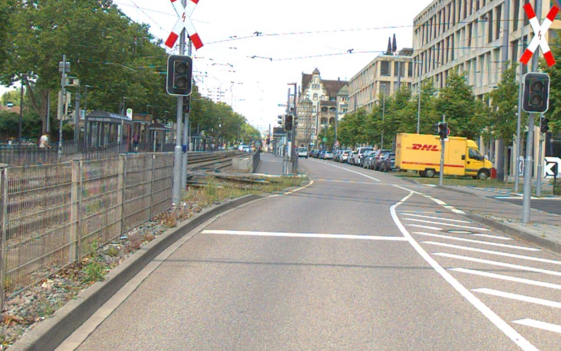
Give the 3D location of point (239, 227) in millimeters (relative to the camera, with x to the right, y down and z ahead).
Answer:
(-734, 883, 15094)

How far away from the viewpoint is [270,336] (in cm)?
667

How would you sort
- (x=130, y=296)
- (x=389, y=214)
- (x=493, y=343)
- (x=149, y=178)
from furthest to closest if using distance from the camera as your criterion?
(x=389, y=214), (x=149, y=178), (x=130, y=296), (x=493, y=343)

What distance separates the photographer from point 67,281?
27.3ft

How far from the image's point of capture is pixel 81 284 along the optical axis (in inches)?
329

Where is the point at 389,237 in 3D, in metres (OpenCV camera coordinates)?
(1.85, 0.99, 14.07)

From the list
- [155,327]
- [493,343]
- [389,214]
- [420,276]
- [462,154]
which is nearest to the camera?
[493,343]

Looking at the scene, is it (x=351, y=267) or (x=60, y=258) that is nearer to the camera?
(x=60, y=258)

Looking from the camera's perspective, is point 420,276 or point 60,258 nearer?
point 60,258

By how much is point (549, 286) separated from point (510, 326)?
2265 mm

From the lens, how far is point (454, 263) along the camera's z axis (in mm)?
10973

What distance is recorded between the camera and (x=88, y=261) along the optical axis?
9.55m

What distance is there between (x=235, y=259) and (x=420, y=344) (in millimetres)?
4797

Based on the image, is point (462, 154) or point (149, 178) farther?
point (462, 154)

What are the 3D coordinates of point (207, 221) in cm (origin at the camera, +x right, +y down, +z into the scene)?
(-138, 83, 1607)

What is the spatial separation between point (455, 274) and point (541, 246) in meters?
4.00

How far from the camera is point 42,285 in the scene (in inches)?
301

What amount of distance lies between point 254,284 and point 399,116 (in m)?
66.7

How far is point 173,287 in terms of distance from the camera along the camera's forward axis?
348 inches

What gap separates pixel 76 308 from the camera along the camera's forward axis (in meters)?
6.94

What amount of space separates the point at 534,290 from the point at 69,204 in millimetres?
4999

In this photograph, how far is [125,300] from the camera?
8.08 meters

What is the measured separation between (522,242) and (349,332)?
25.9 ft
